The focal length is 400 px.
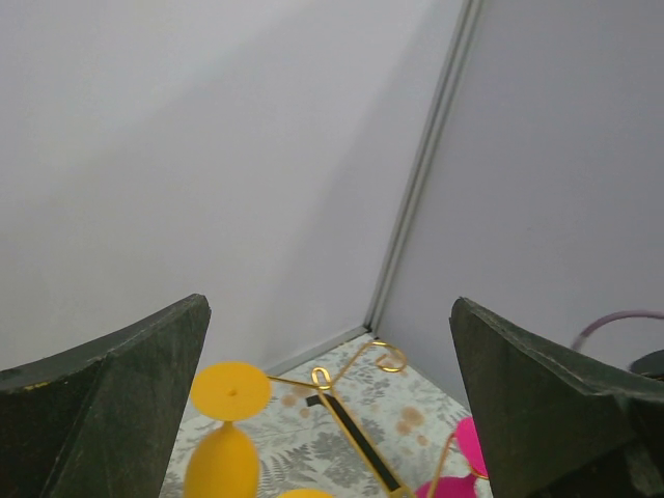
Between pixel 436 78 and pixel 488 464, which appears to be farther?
pixel 436 78

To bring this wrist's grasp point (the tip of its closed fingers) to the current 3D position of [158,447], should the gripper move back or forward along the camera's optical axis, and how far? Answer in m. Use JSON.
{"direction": "back", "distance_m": 0.039}

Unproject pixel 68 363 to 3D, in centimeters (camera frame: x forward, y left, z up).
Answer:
(8.3, 5.5, -2.3)

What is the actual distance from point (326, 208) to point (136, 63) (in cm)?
38.9

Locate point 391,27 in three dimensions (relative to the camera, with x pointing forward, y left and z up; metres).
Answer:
(0.644, -0.092, 0.366)

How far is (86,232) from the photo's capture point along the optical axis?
0.445 metres

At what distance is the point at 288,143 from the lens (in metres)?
0.598

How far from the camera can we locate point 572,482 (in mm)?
75

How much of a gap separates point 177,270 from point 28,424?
0.522 metres

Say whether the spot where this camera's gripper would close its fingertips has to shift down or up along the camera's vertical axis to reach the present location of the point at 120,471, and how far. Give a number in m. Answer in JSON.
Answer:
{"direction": "down", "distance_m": 0.031}

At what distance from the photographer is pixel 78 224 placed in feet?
1.426

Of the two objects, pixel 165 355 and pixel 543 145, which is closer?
pixel 165 355

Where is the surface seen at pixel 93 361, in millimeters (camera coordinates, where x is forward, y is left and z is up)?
(83, 50, -22)

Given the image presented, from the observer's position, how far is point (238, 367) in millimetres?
402

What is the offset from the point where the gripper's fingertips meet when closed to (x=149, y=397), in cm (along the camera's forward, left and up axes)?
(-4.5, 4.4, -1.9)

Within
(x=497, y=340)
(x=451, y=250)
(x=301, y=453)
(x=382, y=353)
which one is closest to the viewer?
(x=497, y=340)

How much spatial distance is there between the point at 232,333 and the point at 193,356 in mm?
592

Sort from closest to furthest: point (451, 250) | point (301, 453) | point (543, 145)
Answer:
point (301, 453), point (543, 145), point (451, 250)

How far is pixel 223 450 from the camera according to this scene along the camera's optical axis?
1.293 feet

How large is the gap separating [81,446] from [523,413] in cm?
9.4

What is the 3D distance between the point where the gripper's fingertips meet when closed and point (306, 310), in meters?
0.695

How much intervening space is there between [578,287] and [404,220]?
0.373 meters

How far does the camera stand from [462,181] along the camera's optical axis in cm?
82.9

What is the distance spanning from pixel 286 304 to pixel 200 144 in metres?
0.369

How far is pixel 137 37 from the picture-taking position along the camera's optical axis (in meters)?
0.396

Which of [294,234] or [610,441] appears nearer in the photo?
[610,441]

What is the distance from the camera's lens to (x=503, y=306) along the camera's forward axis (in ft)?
2.566
